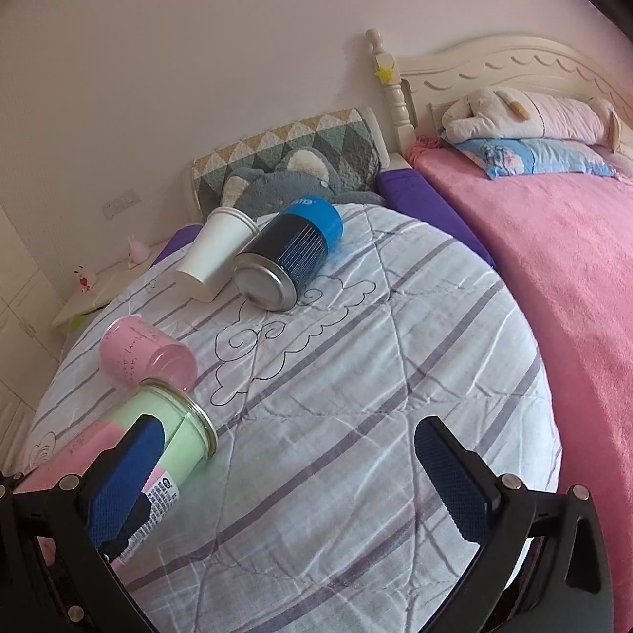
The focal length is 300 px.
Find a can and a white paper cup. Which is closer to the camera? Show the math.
Can: pixel (275, 267), depth ≈ 22.5 cm
White paper cup: pixel (202, 273), depth ≈ 28.8 cm
Comparison: 22.5 < 28.8
Closer: can
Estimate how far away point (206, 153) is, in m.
1.05
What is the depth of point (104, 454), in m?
0.08
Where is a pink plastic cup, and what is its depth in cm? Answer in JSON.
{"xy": [135, 350], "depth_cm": 20.1}
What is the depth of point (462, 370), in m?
0.16
